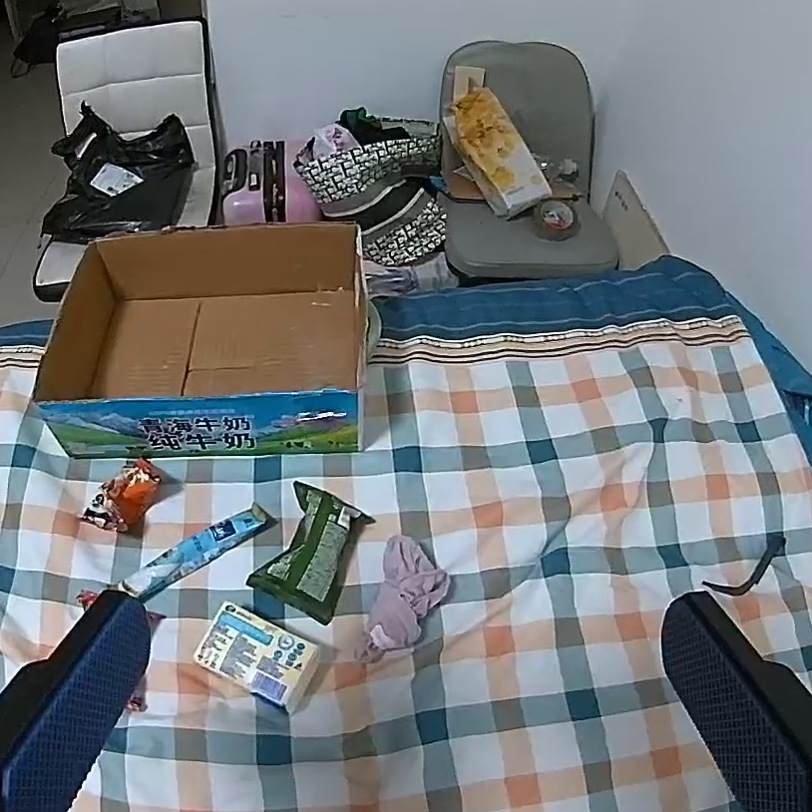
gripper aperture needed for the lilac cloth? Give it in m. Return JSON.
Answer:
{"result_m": 0.05}
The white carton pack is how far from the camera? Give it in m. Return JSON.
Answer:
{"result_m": 0.47}
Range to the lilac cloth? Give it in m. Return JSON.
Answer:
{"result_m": 0.52}
